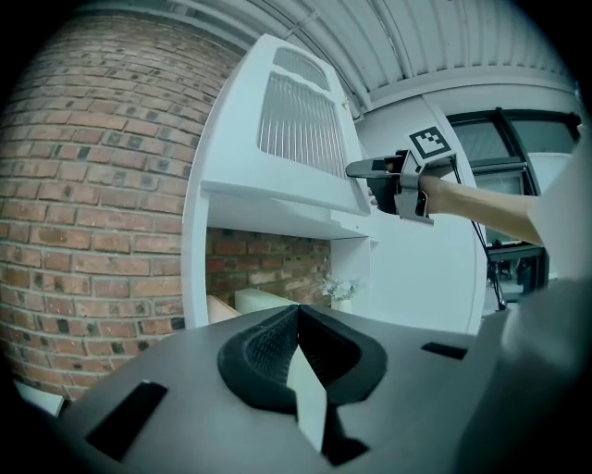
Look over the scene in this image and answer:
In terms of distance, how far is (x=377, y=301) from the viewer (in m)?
0.802

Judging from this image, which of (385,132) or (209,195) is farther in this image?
(385,132)

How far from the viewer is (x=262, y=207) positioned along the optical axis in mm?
224

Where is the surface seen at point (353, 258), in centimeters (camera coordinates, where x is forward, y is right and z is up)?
(68.1, 29.2, -11.4)

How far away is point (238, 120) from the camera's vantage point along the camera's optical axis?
0.505 feet

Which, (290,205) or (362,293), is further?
(362,293)

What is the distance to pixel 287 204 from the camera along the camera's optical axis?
0.763 ft

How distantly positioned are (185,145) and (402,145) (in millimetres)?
1554

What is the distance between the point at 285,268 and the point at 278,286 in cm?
8.7

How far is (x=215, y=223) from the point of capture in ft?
1.072

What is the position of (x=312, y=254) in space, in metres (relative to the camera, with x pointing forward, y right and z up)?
(0.779, 0.087, -0.100)

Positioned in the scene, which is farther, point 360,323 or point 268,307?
point 268,307

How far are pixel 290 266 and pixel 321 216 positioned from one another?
39.2cm

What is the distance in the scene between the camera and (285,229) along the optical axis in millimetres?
441

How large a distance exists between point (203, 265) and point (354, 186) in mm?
280

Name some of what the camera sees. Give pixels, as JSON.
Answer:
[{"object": "cabinet", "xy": [296, 130]}]

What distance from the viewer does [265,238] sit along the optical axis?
551 mm

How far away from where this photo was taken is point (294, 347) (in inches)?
3.74
